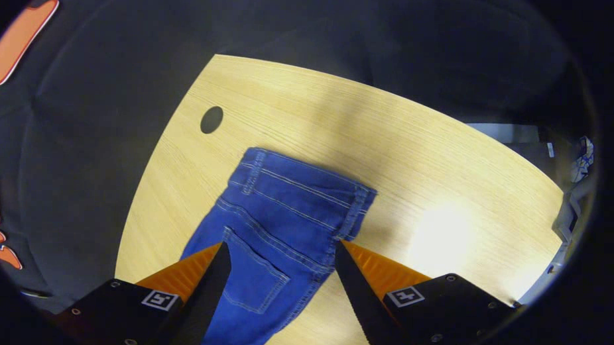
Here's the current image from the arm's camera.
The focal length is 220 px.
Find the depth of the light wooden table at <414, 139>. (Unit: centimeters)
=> The depth is 20.3 cm.
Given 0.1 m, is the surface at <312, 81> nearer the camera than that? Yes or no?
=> No
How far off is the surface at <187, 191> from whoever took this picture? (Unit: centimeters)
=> I'd say 29.4 cm.
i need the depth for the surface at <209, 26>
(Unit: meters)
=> That's 0.270 m.
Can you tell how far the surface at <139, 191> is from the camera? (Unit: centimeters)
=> Somewhere near 35.1 cm.
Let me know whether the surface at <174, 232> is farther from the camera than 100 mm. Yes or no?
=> Yes
